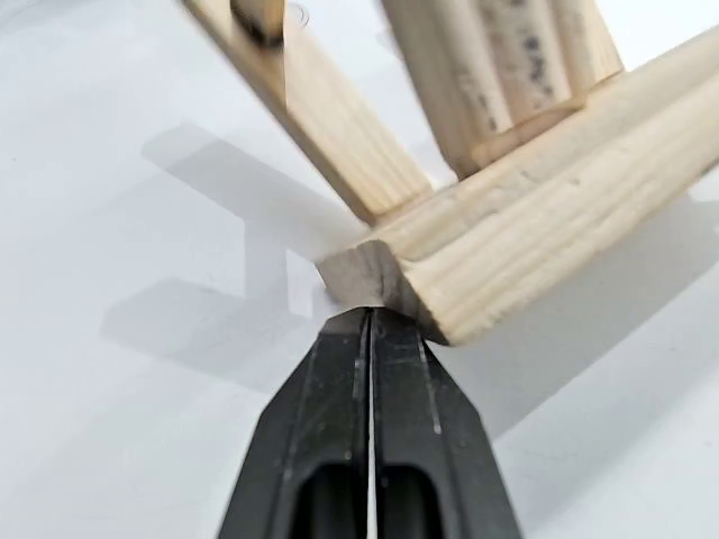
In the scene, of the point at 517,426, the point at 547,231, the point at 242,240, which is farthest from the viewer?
the point at 242,240

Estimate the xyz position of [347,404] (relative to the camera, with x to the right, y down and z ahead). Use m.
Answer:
(-0.003, 0.020, 0.060)

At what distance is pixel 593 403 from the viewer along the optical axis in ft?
0.52

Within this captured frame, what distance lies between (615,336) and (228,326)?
201mm

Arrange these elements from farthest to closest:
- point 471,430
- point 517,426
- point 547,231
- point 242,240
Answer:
1. point 242,240
2. point 517,426
3. point 547,231
4. point 471,430

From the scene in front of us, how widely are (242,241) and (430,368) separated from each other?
176 mm

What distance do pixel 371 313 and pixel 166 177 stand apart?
0.750 feet

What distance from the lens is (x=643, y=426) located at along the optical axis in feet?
0.51

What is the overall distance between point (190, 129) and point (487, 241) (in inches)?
10.83

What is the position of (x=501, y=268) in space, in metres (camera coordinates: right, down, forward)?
(0.029, -0.005, 0.074)

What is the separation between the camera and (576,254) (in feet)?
0.26

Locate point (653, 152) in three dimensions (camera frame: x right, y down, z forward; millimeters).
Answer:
(70, -35, 83)

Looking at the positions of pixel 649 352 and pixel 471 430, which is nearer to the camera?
pixel 471 430

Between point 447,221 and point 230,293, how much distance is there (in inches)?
6.04

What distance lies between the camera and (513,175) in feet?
0.27

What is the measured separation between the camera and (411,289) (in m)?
0.07

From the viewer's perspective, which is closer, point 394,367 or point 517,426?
point 394,367

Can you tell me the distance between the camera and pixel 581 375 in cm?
16.5

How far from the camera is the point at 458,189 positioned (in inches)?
3.09

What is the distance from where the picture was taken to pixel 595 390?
16.2 cm

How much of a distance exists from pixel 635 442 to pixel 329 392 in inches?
6.37

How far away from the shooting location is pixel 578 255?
0.261ft

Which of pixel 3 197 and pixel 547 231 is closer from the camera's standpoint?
pixel 547 231
